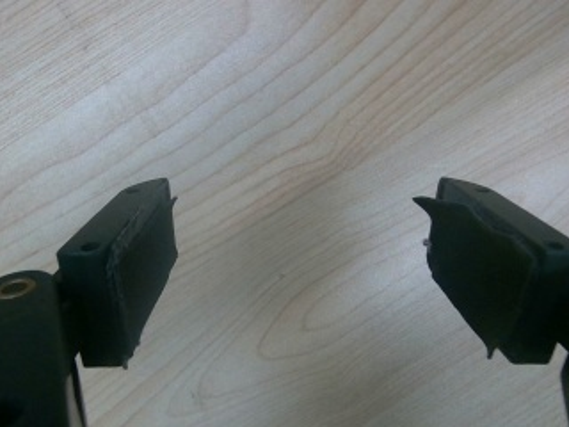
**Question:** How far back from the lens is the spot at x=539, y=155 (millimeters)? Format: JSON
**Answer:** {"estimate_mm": 161}

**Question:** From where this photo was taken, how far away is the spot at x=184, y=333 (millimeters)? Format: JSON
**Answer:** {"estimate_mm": 159}

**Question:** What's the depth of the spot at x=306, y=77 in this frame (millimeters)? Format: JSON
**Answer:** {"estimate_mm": 161}

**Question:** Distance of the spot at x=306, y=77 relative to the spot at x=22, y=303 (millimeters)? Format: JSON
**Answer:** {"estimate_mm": 132}

